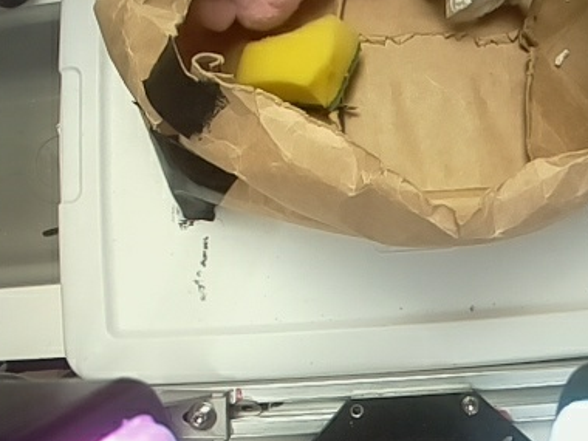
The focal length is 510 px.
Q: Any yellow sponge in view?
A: yes
